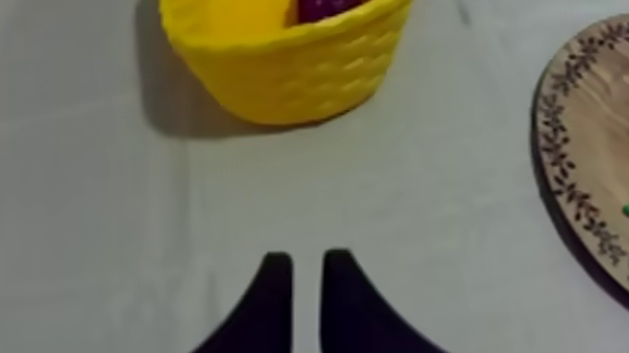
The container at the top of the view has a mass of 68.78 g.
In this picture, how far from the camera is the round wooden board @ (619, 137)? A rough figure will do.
Approximately 427 mm.
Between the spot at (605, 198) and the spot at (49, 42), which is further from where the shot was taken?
I think the spot at (49, 42).
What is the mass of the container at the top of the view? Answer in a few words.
68.78 g
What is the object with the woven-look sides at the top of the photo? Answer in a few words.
A basket
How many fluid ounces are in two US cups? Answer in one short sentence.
Two US cups hold 16 US fluid ounces.
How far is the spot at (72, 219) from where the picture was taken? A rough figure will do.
Its depth is about 436 mm.
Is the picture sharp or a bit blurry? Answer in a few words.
A bit blurry
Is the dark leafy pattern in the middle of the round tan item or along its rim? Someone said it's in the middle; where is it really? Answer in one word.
Rim
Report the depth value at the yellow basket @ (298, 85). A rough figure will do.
That's 410 mm.
